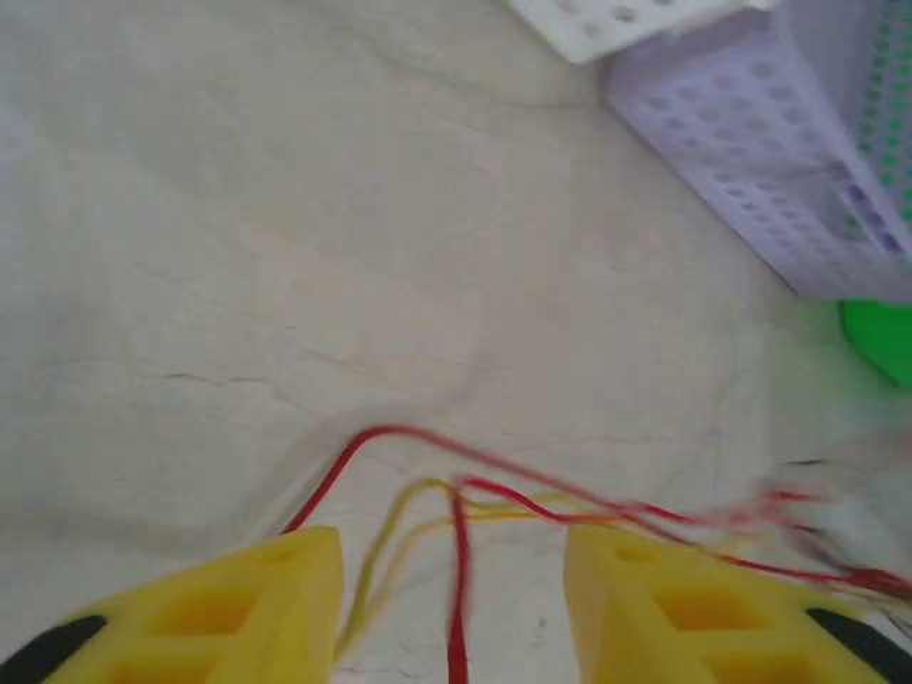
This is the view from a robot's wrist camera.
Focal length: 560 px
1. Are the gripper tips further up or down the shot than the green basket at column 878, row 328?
down
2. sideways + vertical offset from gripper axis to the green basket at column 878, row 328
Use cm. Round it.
right: 31 cm, then down: 9 cm
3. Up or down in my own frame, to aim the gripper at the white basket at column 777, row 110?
up
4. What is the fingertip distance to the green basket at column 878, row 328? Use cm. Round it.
44 cm
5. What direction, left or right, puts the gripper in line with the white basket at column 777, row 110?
right
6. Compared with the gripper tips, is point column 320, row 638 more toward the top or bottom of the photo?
bottom
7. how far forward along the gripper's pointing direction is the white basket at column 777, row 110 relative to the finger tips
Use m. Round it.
0.17 m
